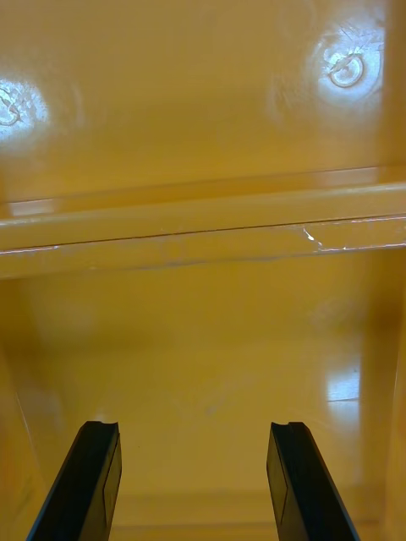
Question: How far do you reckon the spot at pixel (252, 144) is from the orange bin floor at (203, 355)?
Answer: About 15.3 cm.

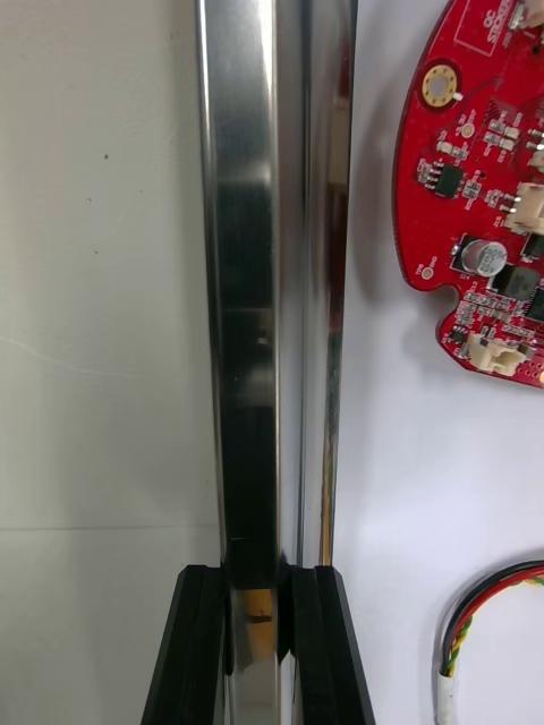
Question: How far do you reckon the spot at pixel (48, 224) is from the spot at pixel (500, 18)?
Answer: About 9.1 cm.

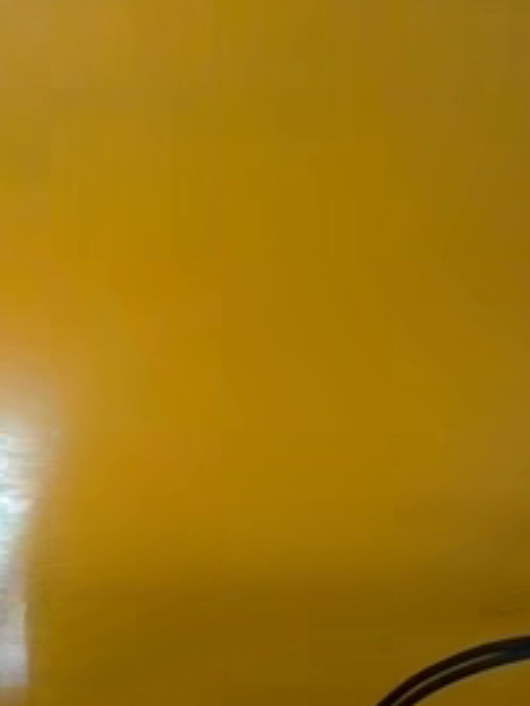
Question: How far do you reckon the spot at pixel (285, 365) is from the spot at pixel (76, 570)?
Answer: About 3.0 cm.

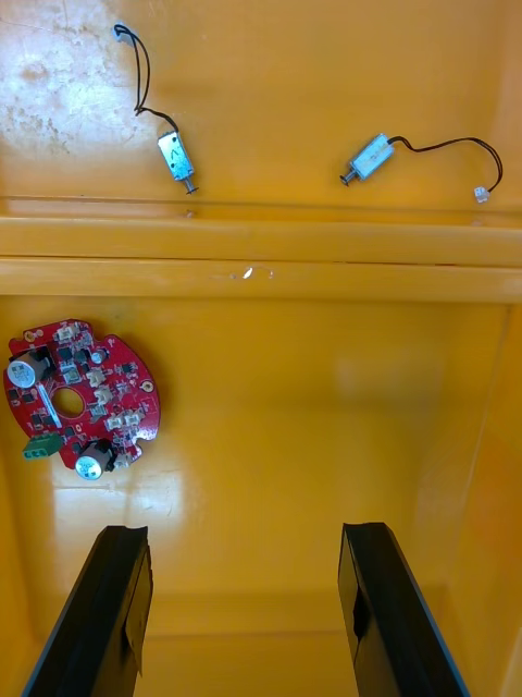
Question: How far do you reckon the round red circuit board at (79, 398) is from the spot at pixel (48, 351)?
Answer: About 3.2 cm.

